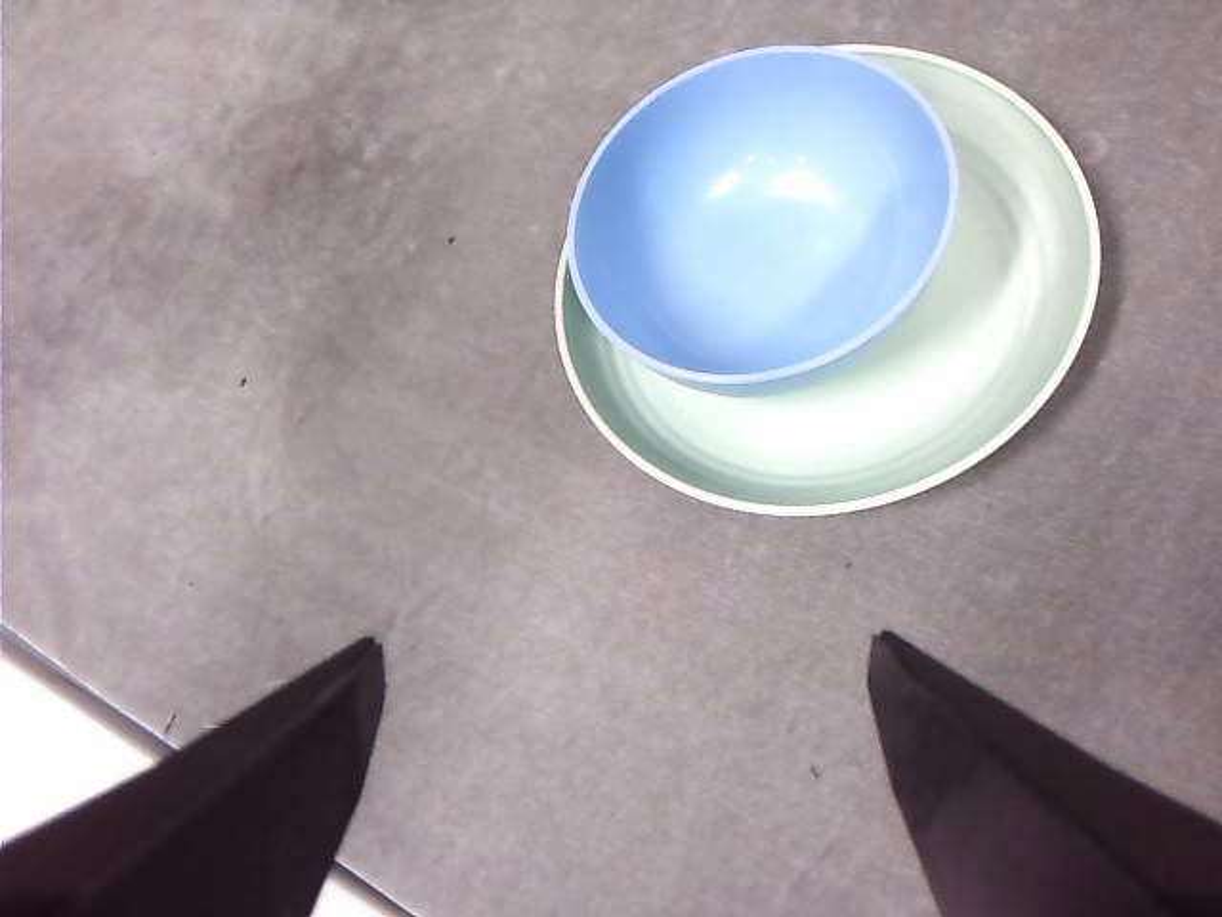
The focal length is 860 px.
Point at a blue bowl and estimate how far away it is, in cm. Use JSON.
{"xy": [760, 214], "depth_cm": 37.4}
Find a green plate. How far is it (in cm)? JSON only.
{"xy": [902, 415], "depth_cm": 32.0}
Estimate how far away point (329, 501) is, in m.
0.380
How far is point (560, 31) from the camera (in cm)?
44.0
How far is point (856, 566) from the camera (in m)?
0.308
